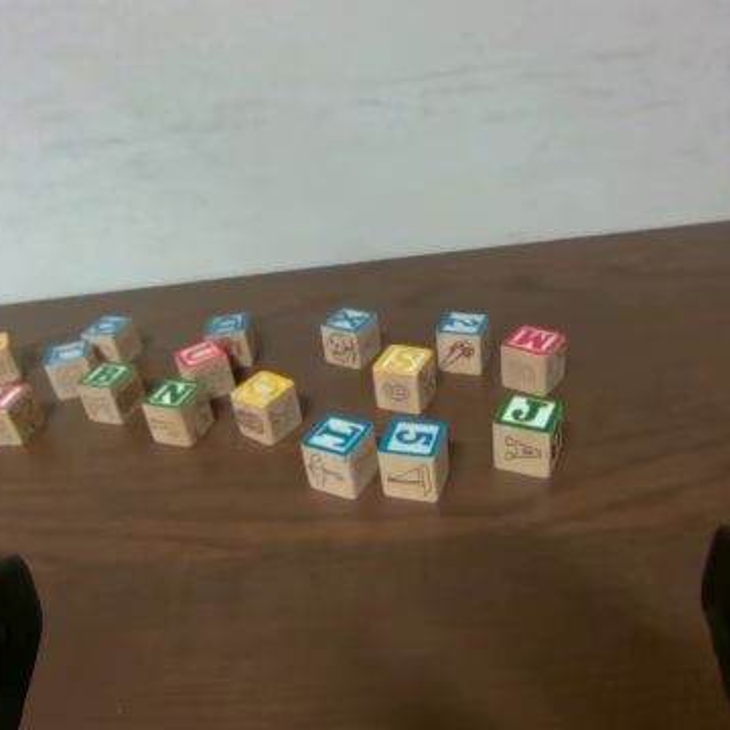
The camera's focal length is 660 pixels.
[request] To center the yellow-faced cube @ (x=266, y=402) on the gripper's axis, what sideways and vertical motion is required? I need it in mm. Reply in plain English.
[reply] The in-plane displacement from the gripper axis to the yellow-faced cube @ (x=266, y=402) amounts to 52mm left and 111mm down.
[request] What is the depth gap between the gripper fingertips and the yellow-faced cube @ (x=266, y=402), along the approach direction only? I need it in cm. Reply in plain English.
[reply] Depth-wise, along the approach, the yellow-faced cube @ (x=266, y=402) lies in front of the fingers by 26.9cm.
